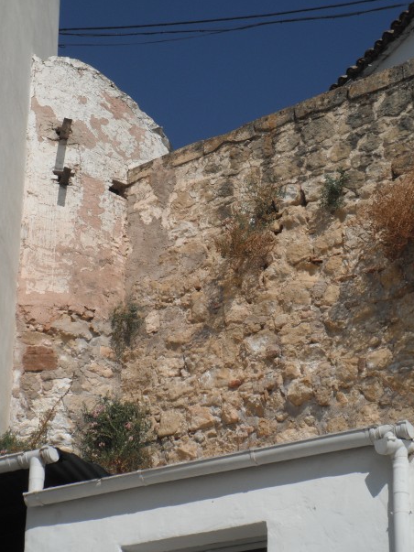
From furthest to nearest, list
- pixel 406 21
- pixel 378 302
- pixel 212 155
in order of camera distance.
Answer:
pixel 406 21 → pixel 212 155 → pixel 378 302

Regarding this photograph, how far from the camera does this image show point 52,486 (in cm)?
769

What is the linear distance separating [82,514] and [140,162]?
5730 mm

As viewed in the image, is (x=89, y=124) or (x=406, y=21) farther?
(x=406, y=21)

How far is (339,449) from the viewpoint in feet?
21.3

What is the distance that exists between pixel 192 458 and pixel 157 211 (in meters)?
2.83

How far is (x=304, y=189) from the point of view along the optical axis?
1045cm

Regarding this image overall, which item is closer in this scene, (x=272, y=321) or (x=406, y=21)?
(x=272, y=321)

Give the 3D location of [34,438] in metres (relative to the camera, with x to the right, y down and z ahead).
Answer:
(-1.54, 1.45, 10.08)

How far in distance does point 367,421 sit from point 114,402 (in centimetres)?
267

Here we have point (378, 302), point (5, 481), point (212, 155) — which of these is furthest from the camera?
point (212, 155)

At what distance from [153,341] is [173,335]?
0.25 metres

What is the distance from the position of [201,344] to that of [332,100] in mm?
2602

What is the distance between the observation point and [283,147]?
1076cm

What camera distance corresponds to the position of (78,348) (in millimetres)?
10868

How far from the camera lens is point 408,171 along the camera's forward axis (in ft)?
32.0

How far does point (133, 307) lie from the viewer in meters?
11.3

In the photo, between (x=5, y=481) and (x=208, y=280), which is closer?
(x=5, y=481)

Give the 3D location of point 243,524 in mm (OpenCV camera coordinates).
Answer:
(213, 1468, 6642)

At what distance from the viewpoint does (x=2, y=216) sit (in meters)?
10.4

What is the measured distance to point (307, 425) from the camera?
9.47 meters

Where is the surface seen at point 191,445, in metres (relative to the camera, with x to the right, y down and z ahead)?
(-0.13, 1.51, 10.07)

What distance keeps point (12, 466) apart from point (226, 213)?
430cm
